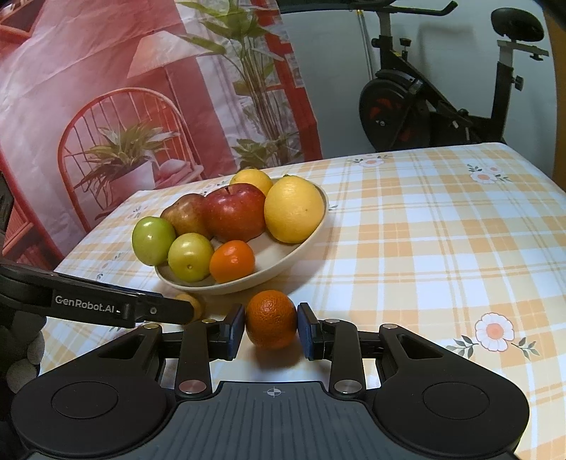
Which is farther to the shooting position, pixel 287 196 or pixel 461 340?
pixel 287 196

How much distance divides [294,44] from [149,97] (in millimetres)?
898

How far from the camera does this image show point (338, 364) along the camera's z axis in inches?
2.70

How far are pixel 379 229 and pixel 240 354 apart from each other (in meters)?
0.17

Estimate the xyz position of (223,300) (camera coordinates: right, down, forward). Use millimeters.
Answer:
(-41, 47, 228)

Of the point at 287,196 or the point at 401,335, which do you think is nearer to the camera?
the point at 401,335

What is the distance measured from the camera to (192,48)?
62.6 centimetres

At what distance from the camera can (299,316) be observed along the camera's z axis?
0.428ft

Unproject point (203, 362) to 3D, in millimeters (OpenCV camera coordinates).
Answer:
(-19, 33, 69)

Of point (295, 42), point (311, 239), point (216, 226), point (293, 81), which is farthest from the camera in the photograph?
point (295, 42)

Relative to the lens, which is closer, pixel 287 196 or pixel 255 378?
pixel 255 378

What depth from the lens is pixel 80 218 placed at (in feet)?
2.09

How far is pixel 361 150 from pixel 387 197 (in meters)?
1.39

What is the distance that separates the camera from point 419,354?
0.237ft

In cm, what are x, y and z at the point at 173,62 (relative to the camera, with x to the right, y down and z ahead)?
(-29.2, -55.8, 61.6)

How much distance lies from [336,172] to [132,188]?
0.61 m

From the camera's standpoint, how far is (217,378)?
16.6 centimetres

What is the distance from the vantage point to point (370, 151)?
59.42 inches

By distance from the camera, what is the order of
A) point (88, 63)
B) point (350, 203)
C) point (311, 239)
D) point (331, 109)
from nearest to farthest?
1. point (311, 239)
2. point (350, 203)
3. point (88, 63)
4. point (331, 109)

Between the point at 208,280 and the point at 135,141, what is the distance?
2.058 ft

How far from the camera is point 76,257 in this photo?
1.469ft

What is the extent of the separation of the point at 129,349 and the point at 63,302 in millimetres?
64

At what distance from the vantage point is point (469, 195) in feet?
0.75
